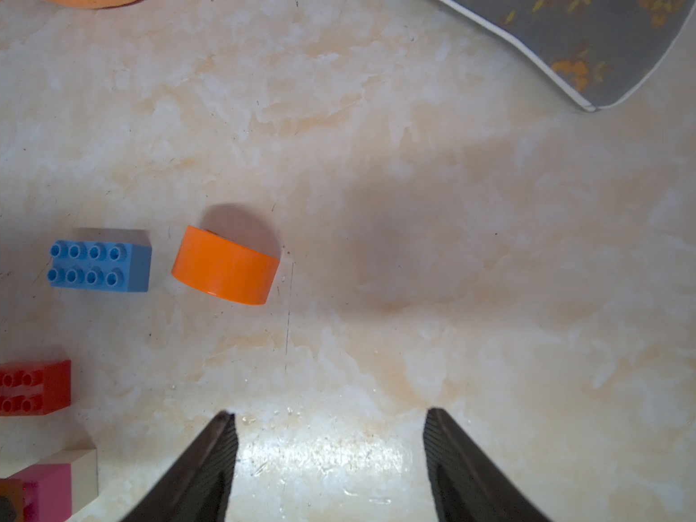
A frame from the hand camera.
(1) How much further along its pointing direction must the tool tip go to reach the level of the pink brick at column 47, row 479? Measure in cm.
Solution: 4.9 cm
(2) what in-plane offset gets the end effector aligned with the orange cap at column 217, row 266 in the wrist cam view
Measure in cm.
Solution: 6.7 cm to the left; 0.6 cm up
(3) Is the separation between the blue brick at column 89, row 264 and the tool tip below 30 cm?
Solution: Yes
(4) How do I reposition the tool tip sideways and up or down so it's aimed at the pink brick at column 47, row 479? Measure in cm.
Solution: 17.7 cm to the left; 10.9 cm down
